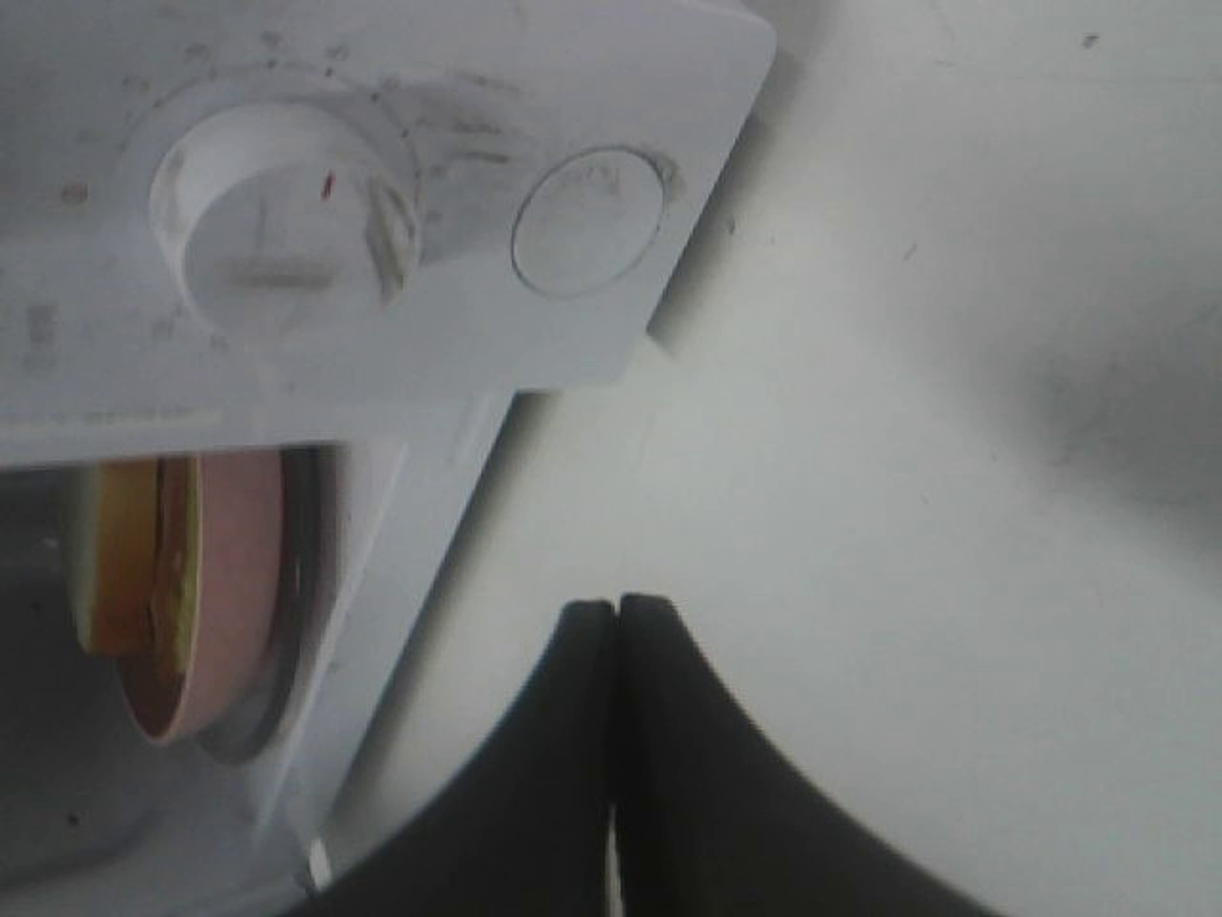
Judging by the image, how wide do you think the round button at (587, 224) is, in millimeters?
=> 34 mm
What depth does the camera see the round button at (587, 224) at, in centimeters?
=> 19.1 cm
